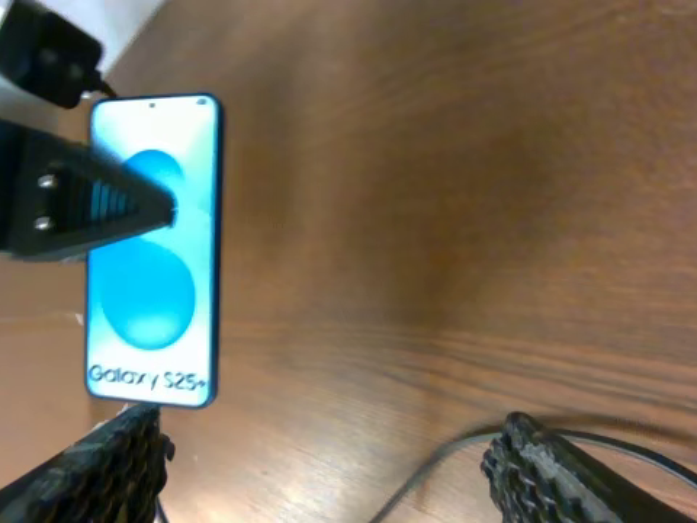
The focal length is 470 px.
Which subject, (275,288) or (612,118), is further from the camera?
(275,288)

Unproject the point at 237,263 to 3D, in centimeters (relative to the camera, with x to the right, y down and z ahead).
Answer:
(-10.5, 0.2, 44.1)

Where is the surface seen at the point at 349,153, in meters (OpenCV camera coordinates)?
(0.000, -0.075, 0.326)

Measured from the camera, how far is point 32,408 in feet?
2.630

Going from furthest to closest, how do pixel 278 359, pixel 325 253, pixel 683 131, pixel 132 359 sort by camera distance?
pixel 278 359 > pixel 325 253 > pixel 132 359 > pixel 683 131

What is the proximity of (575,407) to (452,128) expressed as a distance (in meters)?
0.153

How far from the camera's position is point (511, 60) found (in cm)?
23.6

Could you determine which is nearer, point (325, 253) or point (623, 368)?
point (623, 368)

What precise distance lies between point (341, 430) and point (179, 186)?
19.8cm

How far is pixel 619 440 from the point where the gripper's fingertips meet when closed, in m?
0.159

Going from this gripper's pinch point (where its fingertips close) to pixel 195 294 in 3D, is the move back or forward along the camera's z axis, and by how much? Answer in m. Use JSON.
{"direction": "forward", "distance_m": 0.136}

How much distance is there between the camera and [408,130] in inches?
11.24

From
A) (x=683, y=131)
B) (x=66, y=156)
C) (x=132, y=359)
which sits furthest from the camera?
(x=132, y=359)

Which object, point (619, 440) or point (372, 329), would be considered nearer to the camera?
point (619, 440)

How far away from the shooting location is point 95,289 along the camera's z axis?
243mm

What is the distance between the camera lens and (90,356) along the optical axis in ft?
0.799

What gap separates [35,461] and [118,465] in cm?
94.4

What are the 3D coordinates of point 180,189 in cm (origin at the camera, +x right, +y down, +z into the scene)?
(-8.3, -3.6, 23.0)

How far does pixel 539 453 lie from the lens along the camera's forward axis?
7.8cm

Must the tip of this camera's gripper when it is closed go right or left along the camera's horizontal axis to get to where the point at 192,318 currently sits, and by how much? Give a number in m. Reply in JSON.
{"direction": "left", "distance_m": 0.074}

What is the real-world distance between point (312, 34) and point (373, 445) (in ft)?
0.988

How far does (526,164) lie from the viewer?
0.229 metres

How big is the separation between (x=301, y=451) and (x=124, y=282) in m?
0.198

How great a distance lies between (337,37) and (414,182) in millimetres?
137

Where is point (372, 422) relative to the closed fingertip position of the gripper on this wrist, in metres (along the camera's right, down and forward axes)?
(0.019, 0.069, 0.210)

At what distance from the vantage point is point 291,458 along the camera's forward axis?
0.371m

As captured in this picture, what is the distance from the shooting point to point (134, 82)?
0.693 meters
